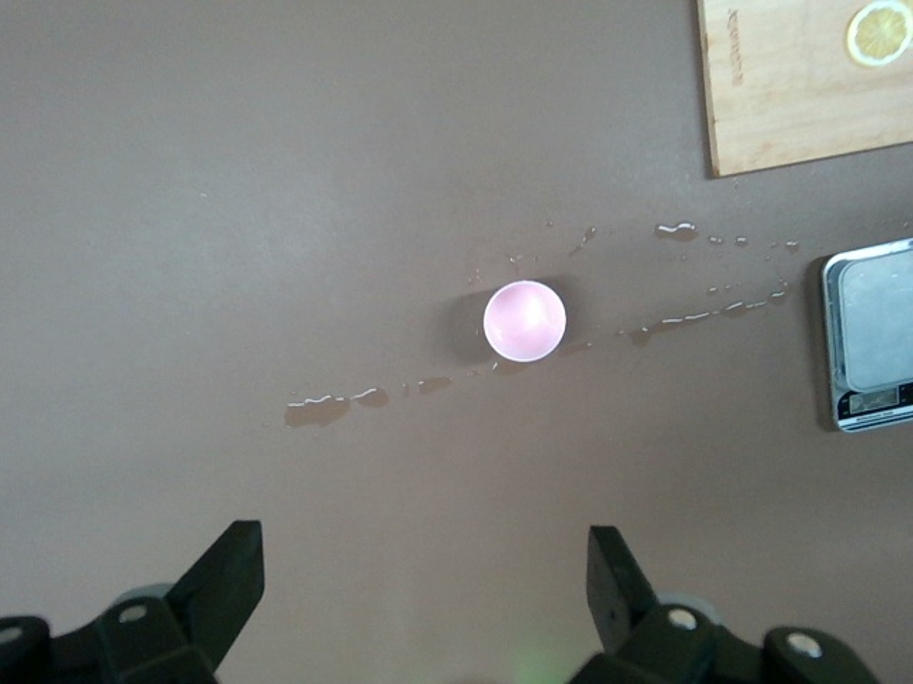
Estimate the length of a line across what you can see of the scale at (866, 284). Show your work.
True span ≈ 20.2 cm
Opposite edges: (867, 248), (867, 428)
Span in pixels = 428 - 248 = 180 px
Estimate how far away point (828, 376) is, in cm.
61.3
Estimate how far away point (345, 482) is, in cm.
63.8
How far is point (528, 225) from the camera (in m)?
0.585
